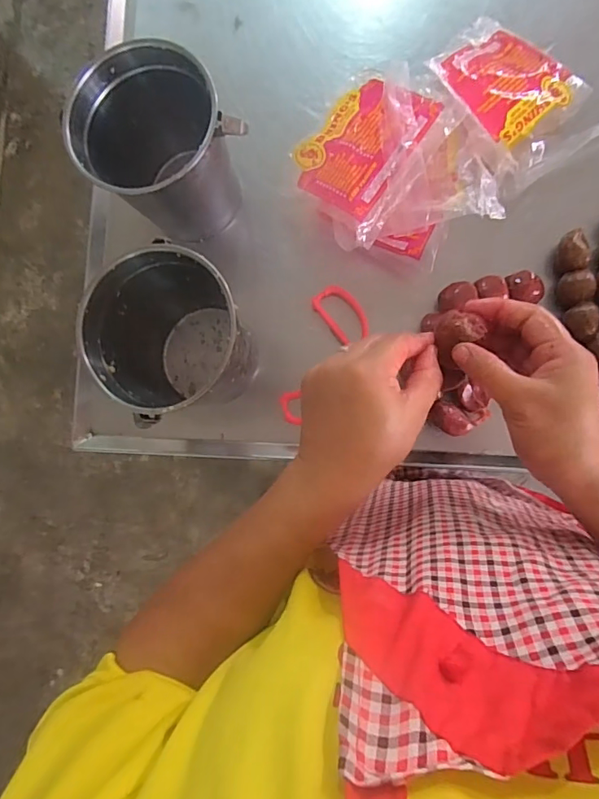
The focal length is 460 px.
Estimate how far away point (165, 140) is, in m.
0.395
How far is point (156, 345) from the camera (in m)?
0.374
